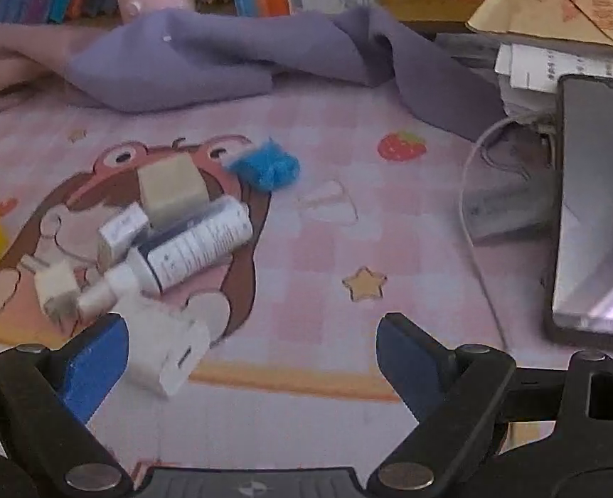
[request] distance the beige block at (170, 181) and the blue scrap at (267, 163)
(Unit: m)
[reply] 0.069
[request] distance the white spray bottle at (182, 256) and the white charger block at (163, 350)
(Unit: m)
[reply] 0.068
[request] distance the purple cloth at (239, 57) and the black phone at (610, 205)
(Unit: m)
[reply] 0.346
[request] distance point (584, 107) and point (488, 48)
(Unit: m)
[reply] 0.200
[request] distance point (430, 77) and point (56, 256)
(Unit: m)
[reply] 0.329
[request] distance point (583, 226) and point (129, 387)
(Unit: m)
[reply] 0.265
